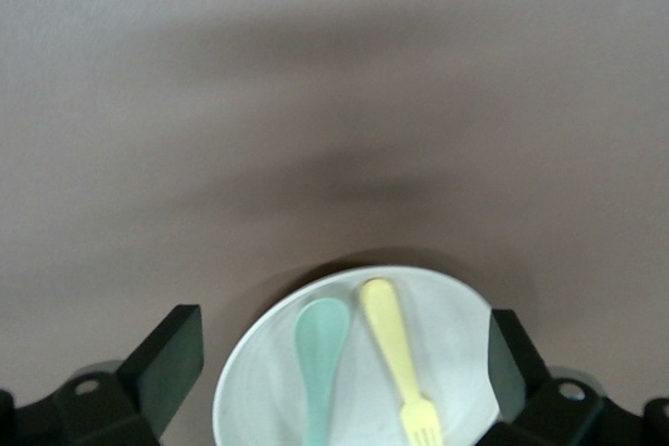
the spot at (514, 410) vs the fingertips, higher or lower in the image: lower
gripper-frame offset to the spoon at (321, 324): left 2.6 centimeters, down 6.2 centimeters, forward 14.6 centimeters
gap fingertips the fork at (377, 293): 15.5 centimeters
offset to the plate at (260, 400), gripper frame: left 6.8 centimeters, down 11.6 centimeters, forward 15.0 centimeters
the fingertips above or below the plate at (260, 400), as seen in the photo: above
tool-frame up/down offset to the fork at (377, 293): down 4.2 centimeters
